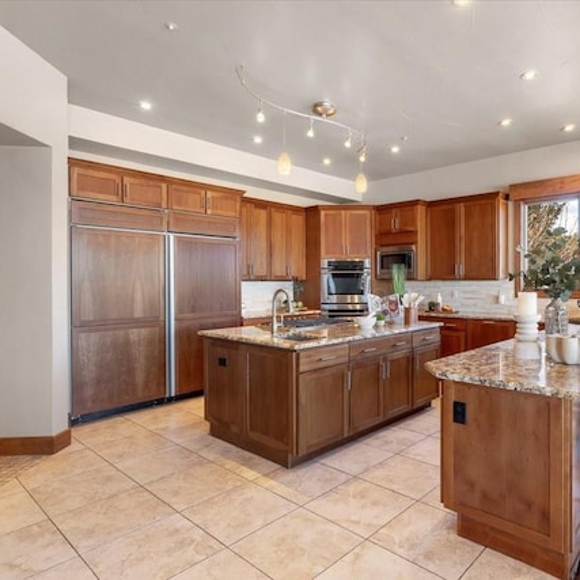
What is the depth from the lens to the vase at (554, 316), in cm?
238.3
